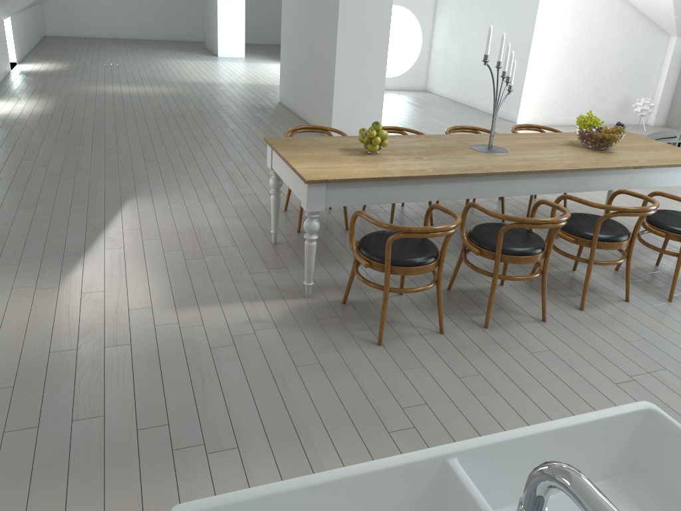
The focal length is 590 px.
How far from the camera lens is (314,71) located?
8.11 metres

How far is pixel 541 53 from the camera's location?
9064mm

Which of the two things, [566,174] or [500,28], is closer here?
[566,174]

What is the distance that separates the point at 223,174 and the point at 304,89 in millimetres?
3121

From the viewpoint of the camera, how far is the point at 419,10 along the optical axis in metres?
11.6

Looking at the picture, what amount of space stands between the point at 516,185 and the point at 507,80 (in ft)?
2.87

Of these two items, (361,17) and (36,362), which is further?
(361,17)

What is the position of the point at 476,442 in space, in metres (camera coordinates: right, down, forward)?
(0.26, 0.39, 1.13)

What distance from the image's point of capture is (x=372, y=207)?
5376 millimetres

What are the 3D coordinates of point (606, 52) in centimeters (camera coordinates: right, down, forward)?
(427, -297, 948)

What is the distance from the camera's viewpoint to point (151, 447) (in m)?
2.45

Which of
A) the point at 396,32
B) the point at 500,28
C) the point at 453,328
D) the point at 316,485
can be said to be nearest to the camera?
the point at 316,485

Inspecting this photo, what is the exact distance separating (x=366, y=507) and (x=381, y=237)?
7.96 ft

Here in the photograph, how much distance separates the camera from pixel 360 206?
17.6 feet

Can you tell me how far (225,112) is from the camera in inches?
350

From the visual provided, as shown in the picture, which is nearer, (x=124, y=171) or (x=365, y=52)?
(x=124, y=171)

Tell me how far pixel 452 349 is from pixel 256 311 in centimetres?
116

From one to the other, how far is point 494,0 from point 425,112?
220 centimetres

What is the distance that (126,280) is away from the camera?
3.77m

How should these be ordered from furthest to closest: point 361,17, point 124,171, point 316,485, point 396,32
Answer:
1. point 396,32
2. point 361,17
3. point 124,171
4. point 316,485

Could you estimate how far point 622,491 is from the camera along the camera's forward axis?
48.2 inches

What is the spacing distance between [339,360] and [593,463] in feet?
6.42

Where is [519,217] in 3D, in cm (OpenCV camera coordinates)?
(98, -11, 321)
